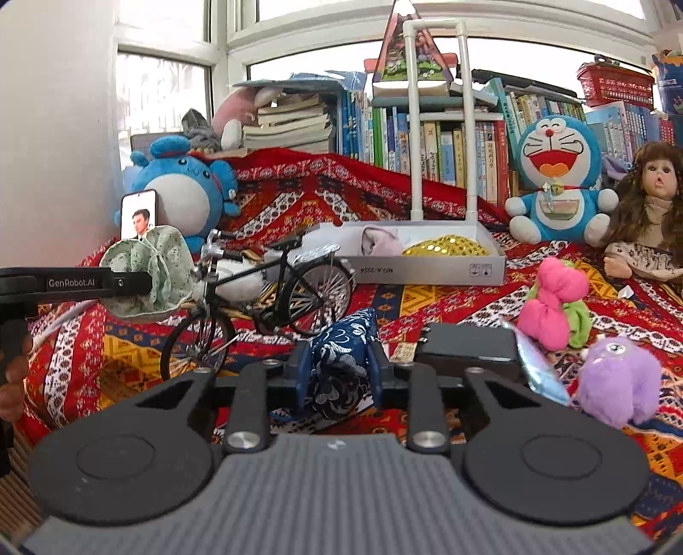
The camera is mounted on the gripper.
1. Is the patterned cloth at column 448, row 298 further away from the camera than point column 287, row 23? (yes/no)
No.
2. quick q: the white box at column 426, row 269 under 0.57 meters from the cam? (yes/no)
Yes.
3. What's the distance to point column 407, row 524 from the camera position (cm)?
3.5 centimeters.
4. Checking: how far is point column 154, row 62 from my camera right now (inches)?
About 22.8 inches.
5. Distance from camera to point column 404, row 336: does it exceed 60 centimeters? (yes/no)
No.
